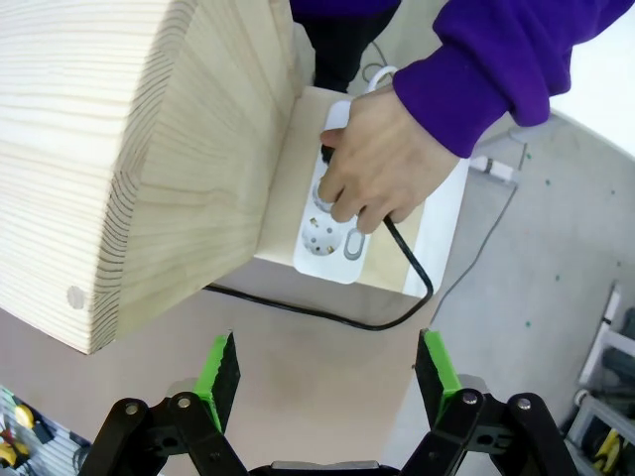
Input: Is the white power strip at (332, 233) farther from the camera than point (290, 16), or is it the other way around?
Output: The white power strip at (332, 233)
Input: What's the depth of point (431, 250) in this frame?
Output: 0.384 m
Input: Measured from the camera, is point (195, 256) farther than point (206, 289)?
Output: No
